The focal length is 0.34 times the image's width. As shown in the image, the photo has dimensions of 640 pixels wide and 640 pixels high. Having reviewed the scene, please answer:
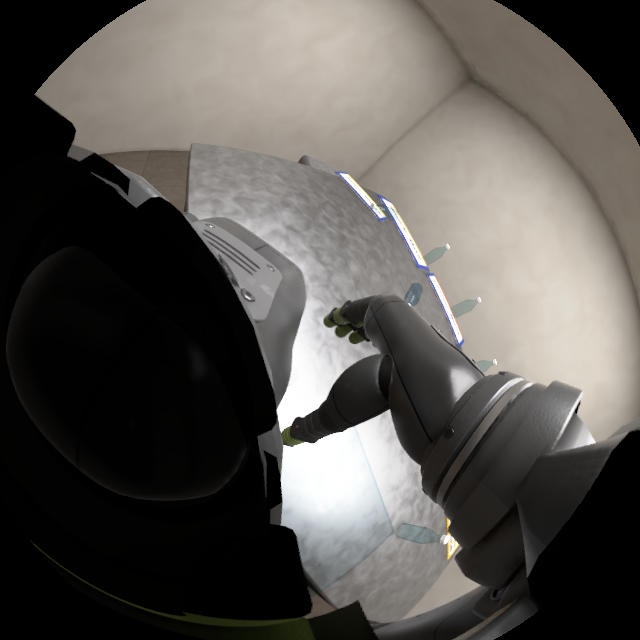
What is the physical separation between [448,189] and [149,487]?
8.972 ft

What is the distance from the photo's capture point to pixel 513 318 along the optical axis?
5.116ft

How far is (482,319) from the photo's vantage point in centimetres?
183.1

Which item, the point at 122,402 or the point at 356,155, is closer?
the point at 122,402

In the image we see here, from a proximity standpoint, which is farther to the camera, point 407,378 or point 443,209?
point 443,209

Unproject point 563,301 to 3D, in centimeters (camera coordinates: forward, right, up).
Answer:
(110.5, 223.3, 17.0)

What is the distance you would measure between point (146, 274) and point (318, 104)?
8.440ft

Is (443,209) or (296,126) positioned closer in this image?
(296,126)

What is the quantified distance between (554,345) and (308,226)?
7.815ft

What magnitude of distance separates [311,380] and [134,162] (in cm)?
228.9

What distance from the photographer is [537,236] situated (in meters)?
1.217

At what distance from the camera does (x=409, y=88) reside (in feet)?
4.231

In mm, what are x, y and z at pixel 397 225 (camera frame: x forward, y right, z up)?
(1257, 496, 605)

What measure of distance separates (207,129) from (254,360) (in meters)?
2.457

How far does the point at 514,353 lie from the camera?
157.0 cm

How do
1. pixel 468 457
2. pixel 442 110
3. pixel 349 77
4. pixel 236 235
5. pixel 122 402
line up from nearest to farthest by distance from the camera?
pixel 122 402, pixel 468 457, pixel 236 235, pixel 349 77, pixel 442 110

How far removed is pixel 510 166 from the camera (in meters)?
1.203

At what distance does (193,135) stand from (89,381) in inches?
97.54

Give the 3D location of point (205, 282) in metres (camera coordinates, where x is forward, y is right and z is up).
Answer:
(0.025, -0.014, 0.005)

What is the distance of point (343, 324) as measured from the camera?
0.205 meters

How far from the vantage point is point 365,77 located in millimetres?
1163

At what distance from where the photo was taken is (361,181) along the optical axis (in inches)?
106.45

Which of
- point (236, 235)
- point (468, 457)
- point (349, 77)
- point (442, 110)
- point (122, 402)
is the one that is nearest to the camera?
point (122, 402)
